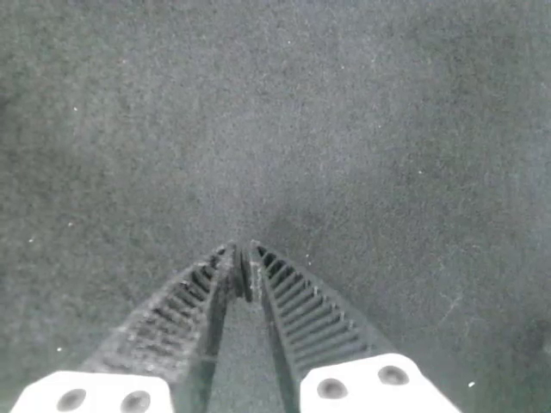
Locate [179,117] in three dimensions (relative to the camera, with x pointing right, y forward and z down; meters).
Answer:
(-0.034, 0.148, -0.031)

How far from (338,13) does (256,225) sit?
8.9cm

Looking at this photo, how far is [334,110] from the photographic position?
15.1 centimetres

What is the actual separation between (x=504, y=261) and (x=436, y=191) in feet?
0.12

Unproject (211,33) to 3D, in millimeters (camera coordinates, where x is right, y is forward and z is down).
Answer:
(-23, 150, -64)

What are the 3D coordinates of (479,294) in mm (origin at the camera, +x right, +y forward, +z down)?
(80, 151, 36)

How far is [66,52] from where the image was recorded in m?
0.15

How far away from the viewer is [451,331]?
0.15 m

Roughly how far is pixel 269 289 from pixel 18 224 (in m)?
0.10

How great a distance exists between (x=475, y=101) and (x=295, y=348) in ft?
0.41

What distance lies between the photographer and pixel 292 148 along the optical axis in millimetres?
149

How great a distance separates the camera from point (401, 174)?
151 millimetres

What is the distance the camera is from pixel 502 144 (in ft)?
0.51

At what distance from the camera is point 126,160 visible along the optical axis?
0.15 meters

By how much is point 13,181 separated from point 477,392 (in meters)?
0.19

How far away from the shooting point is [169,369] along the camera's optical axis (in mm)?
77

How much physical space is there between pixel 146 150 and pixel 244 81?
0.149 feet

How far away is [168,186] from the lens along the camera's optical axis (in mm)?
146
